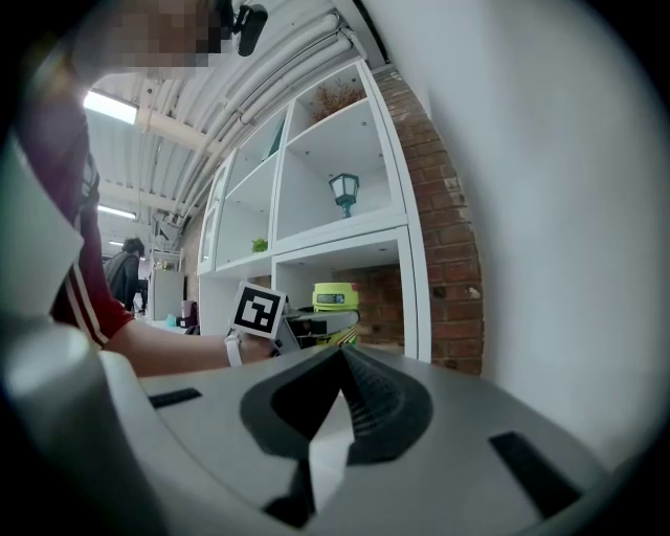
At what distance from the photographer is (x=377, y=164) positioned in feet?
1.546

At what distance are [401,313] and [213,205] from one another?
96.9cm

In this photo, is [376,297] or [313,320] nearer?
[313,320]

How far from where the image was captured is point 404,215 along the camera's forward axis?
0.203 meters

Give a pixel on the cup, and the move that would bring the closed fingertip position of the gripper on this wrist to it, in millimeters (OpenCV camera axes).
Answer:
(335, 298), offset (2, -1, 145)

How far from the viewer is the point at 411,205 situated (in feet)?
0.653

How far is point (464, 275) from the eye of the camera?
40.5 cm

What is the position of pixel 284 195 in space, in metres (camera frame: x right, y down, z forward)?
(-0.137, -0.181, 0.370)

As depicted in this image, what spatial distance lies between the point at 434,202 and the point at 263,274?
767mm

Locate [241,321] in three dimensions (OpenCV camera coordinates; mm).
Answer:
(-127, 73, 183)

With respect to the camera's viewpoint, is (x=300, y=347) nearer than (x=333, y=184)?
Yes

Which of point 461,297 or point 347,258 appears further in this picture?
point 461,297

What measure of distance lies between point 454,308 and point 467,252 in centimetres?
17.4

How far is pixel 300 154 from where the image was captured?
41.6 cm

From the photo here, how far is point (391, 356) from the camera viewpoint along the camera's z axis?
86mm

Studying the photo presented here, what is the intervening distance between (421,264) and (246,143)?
37.32 inches

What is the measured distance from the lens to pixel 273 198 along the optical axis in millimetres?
369

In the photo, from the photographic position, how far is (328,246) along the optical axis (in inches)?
10.44
